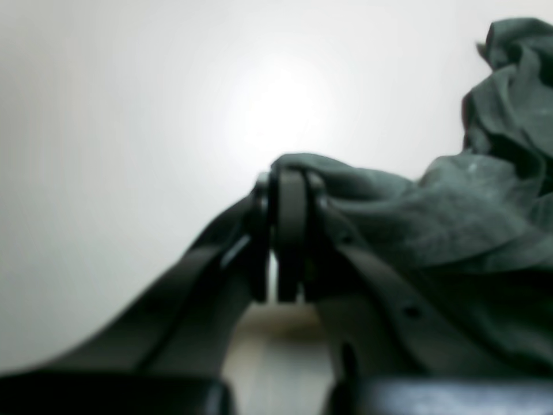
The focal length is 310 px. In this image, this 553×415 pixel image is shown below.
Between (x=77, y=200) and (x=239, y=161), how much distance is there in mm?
90

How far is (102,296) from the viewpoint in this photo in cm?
16.0

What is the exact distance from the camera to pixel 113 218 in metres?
0.168

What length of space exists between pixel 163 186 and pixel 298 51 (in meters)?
0.130

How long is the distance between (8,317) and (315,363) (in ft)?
0.509

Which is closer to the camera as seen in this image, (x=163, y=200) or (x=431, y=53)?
(x=163, y=200)

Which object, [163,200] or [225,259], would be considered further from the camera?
[163,200]

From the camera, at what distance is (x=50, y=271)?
155 millimetres

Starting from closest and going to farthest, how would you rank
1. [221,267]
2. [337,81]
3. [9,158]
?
[221,267], [9,158], [337,81]

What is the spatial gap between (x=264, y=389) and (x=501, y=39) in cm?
32.8

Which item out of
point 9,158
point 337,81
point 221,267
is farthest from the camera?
point 337,81

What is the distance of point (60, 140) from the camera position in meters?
0.165

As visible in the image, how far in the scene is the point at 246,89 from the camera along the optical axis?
201 millimetres

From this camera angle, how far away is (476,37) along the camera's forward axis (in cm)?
27.0

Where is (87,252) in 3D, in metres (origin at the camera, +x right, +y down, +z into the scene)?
(-0.097, 0.023, 0.162)

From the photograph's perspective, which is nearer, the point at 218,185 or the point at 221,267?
the point at 221,267

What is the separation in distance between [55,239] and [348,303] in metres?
0.152

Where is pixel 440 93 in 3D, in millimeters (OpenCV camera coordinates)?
(131, -91, 247)

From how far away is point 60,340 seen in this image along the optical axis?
15.1 centimetres

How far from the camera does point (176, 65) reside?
0.189 meters

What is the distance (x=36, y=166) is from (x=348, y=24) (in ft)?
0.726

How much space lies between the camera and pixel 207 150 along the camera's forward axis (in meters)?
0.189

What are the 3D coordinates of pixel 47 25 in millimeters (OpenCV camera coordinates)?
(-124, -99, 170)
